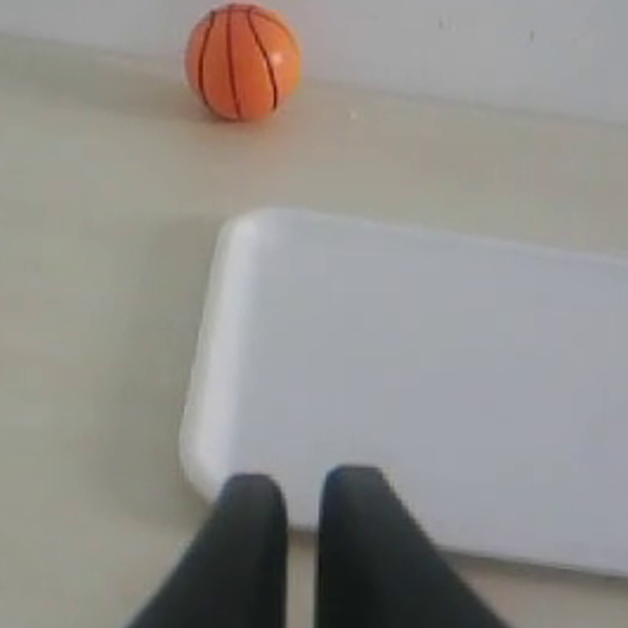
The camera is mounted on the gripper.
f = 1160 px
Query: Do you know how wide the orange ball is, in centimetres? No need to be exact.
Result: 6 centimeters
Query: Tell me how far into the scene the white tray sits, measured from the camera. Give it in centimetres. No need to be exact.
Result: 45 centimeters
